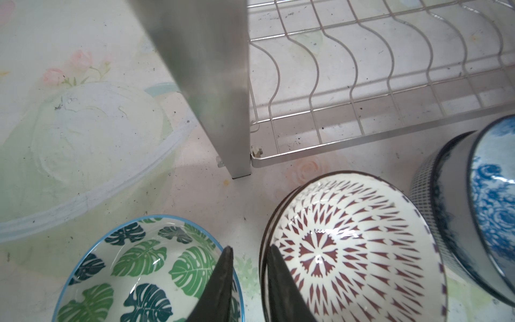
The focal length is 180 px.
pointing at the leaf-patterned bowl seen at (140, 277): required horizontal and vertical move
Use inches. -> 3.7 inches to the left / 2.8 inches down.
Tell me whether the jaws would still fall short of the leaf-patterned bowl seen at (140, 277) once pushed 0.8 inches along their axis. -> Yes.
